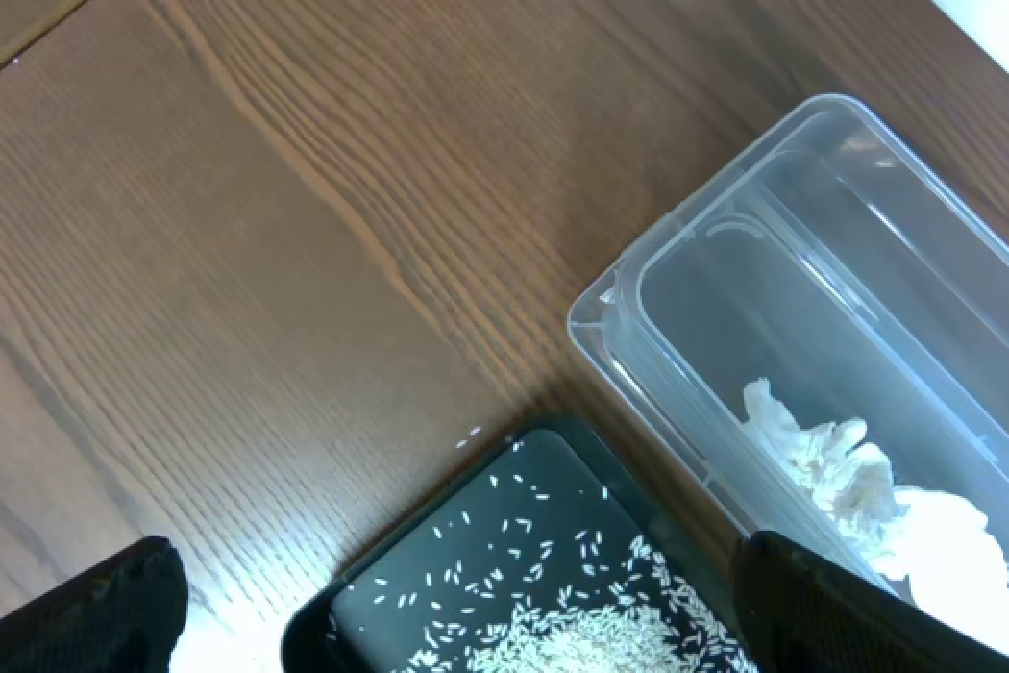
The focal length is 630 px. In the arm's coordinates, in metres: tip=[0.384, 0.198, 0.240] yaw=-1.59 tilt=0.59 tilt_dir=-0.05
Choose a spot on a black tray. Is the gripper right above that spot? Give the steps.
Black tray: at (554, 481)
Spot straight below the gripper: (441, 466)
Offset right in the picture ≈ 0.061 m
Offset up in the picture ≈ -0.008 m
Picture right, in the arm's axes = (cos(yaw), sin(yaw)) = (cos(-1.59), sin(-1.59)) = (-0.019, -1.000)
Picture up, in the arm's axes = (-sin(yaw), cos(yaw)) = (1.000, -0.019)
Move = offset right × picture right + offset up × picture up = 0.061 × (-0.019, -1.000) + (-0.008) × (1.000, -0.019) = (-0.009, -0.061) m
Goal = tip + move = (0.384, 0.198) + (-0.009, -0.061) = (0.375, 0.137) m
Distance to move = √((-0.009)² + (-0.061)²) = 0.062 m
Lined up (within 0.02 m)? 0.062 ≥ 0.02, so no
